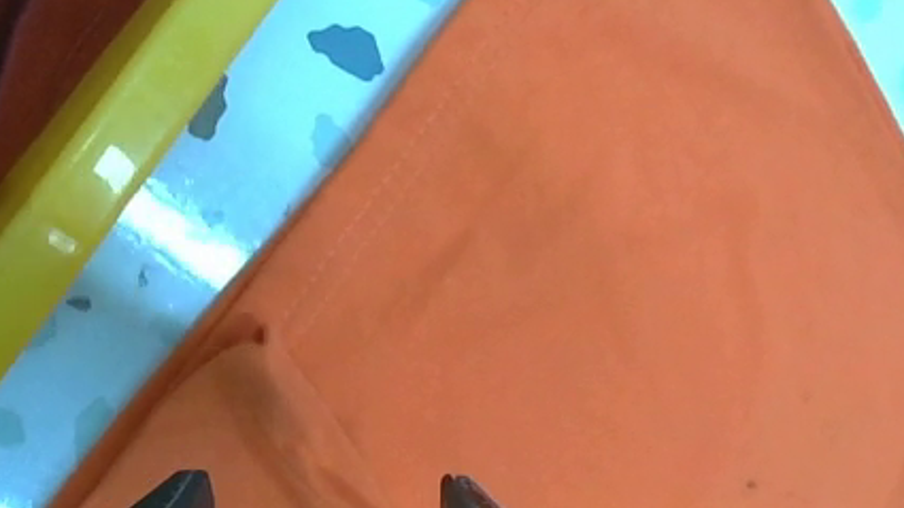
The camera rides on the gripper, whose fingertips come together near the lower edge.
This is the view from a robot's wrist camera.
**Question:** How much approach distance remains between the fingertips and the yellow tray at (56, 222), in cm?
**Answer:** About 1.3 cm.

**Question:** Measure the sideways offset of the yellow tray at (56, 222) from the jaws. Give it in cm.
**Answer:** I'd say 3.7 cm left.

